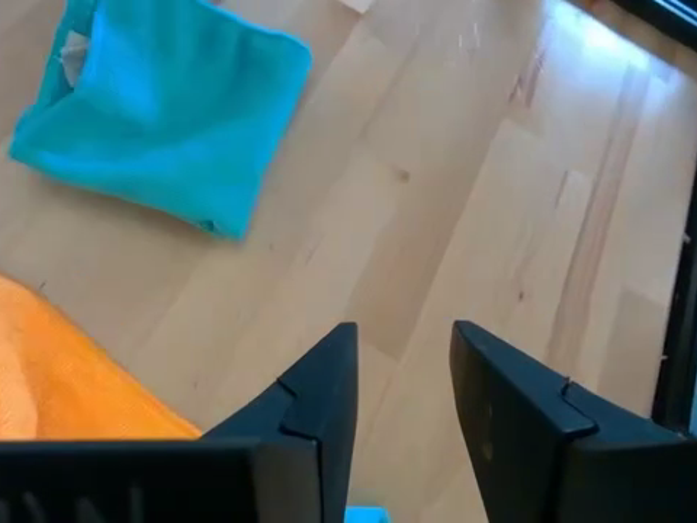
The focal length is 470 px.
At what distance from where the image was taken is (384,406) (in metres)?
0.292

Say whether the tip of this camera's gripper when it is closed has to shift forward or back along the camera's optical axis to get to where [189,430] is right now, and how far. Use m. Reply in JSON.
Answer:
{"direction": "forward", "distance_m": 0.149}

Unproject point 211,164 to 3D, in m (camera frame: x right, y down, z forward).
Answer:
(-0.090, -0.063, 0.310)

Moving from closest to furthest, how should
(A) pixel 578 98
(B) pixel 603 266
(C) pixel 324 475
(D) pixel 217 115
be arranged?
(C) pixel 324 475 < (D) pixel 217 115 < (B) pixel 603 266 < (A) pixel 578 98

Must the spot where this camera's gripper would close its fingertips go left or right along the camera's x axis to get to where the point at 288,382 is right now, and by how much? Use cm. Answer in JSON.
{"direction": "left", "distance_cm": 2.2}

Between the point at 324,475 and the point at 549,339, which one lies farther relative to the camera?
the point at 549,339

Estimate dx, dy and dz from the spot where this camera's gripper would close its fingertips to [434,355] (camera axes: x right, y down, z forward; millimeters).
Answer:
(45, 42, 200)

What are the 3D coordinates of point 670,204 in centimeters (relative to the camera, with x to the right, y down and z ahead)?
(28.1, -5.0, 40.2)

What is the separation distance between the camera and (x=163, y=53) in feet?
1.078

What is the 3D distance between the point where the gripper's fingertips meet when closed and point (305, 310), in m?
0.194

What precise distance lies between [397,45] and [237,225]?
0.208m

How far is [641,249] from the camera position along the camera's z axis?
0.379 m

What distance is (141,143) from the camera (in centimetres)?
30.5

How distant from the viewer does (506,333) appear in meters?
0.327

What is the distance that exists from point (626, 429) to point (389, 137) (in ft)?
1.039

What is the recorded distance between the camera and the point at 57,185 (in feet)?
0.944

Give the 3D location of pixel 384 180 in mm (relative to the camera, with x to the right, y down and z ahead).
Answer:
(26, -58, 342)

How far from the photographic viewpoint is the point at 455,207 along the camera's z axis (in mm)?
349

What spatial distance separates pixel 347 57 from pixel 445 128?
0.095m

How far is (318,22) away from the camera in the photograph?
1.225 feet

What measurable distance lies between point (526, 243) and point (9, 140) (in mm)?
354

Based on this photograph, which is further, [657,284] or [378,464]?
[657,284]

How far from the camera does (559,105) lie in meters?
0.407

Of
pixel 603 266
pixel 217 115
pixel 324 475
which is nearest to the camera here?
pixel 324 475

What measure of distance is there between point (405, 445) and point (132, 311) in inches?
7.17

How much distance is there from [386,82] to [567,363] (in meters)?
0.251

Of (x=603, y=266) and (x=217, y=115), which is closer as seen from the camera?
(x=217, y=115)
